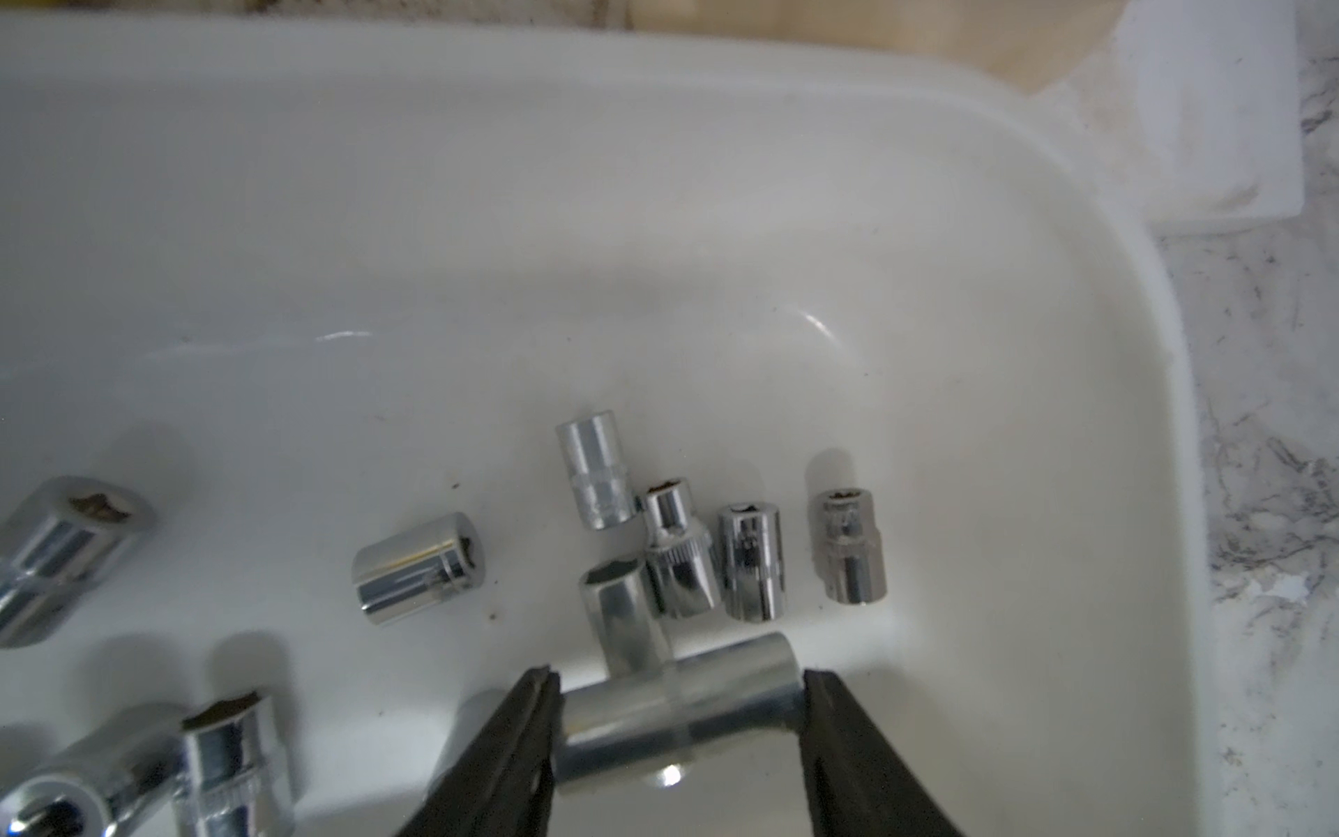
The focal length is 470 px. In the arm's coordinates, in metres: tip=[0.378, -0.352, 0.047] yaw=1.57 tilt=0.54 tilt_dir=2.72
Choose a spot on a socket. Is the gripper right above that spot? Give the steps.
Socket: pixel (681, 707)
Going straight down, the gripper lands at: (676, 692)
Error right in the image ~ -0.002 m
Error up in the image ~ 0.005 m (as if seen from straight overhead; perspective puts the point's pixel below the landing spot)
Image right, in the arm's axes = (cos(yaw), sin(yaw)) = (cos(1.57), sin(1.57)) = (0.001, 1.000)
Image up, in the arm's axes = (-sin(yaw), cos(yaw)) = (-1.000, 0.001)
Move = error right * image right + error up * image up = -0.002 * (0.001, 1.000) + 0.005 * (-1.000, 0.001) = (-0.005, -0.002) m
New position = tip + move = (0.378, -0.352) + (-0.005, -0.002) = (0.373, -0.354) m
Distance to move = sqrt((-0.005)**2 + (-0.002)**2) = 0.005 m
Lined up (within 0.02 m)? 0.005 < 0.02, so yes
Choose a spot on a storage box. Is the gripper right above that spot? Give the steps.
Storage box: pixel (1152, 377)
Going straight down, the gripper lands at: (676, 692)
Error right in the image ~ 0.067 m
Error up in the image ~ 0.057 m
Image right, in the arm's axes = (cos(yaw), sin(yaw)) = (cos(1.57), sin(1.57)) = (0.001, 1.000)
Image up, in the arm's axes = (-sin(yaw), cos(yaw)) = (-1.000, 0.001)
Move = error right * image right + error up * image up = 0.067 * (0.001, 1.000) + 0.057 * (-1.000, 0.001) = (-0.057, 0.067) m
New position = tip + move = (0.378, -0.352) + (-0.057, 0.067) = (0.321, -0.285) m
Distance to move = sqrt((-0.057)**2 + 0.067**2) = 0.088 m
Lined up (within 0.02 m)? 0.088 >= 0.02, so no
